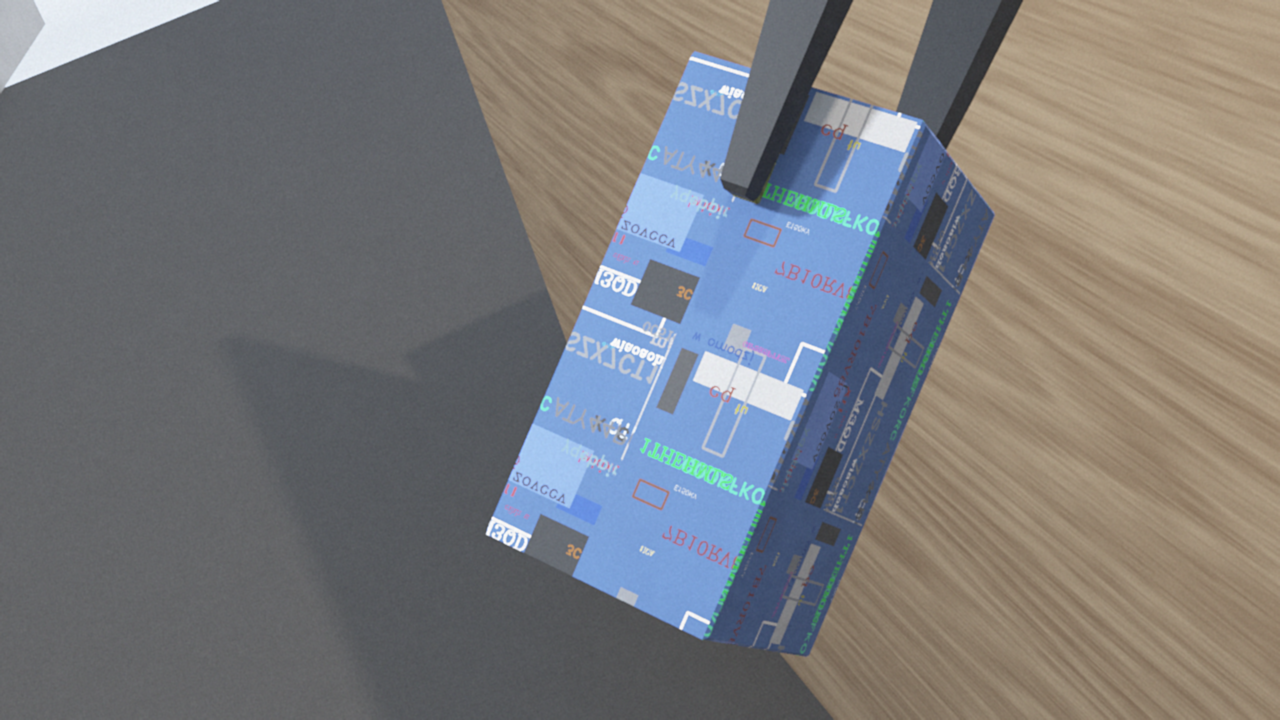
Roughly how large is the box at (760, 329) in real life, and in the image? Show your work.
Physical span: about 12.3 cm
Edge pixels: (641, 608), (858, 101)
Span in the image = sqrt((858 - 641)^2 + (608 - 101)^2) = 551 px
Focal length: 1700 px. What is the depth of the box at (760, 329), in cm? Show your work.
Depth = focal length * physical span / span in the image = 1700 * 12.3 / 551 = 37.9 cm
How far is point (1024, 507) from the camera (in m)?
1.016
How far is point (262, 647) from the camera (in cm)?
216.6
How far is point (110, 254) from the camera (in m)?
3.462
